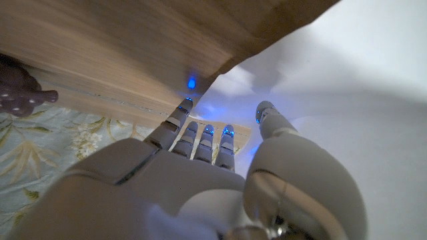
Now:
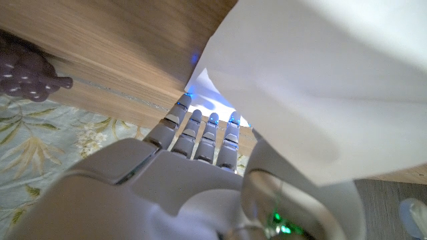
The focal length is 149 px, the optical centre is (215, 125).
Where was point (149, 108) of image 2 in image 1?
[142, 111]
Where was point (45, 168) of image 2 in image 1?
[41, 171]
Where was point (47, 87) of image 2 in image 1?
[30, 101]
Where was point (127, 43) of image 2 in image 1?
[111, 59]
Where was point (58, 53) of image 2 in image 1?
[38, 65]
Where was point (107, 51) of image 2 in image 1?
[91, 65]
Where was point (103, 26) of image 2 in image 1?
[82, 44]
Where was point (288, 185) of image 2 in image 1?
moved
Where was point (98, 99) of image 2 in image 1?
[89, 102]
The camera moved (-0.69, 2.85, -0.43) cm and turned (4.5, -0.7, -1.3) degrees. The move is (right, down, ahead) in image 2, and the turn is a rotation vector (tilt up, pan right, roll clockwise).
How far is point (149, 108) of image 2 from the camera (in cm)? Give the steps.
In image 1: (142, 111)
Lens distortion: small
With the camera's turn undone = (142, 111) rotated by (-4.5, 0.7, 1.3) degrees = (145, 121)
Shift in y = 121 − 108 = 13 px
Pixels from centre = 121 − 125 = -4 px
Depth = (focal length × move down − pixels from centre × move ahead) ÷ shift = (149 × 2.85 − (-4) × (-0.43)) ÷ 13 = (424.65 − 1.72) ÷ 13 = 422.93 ÷ 13 = 32.5 cm
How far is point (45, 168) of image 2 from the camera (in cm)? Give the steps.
In image 1: (41, 171)
Lens distortion: small
With the camera's turn undone = (41, 171) rotated by (-4.5, 0.7, 1.3) degrees = (40, 179)
Shift in y = 179 − 168 = 11 px
Pixels from centre = 179 − 125 = 54 px
Depth = (focal length × move down − pixels from centre × move ahead) ÷ shift = (149 × 2.85 − 54 × (-0.43)) ÷ 11 = (424.65 − (-23.22)) ÷ 11 = 447.87 ÷ 11 = 40.7 cm
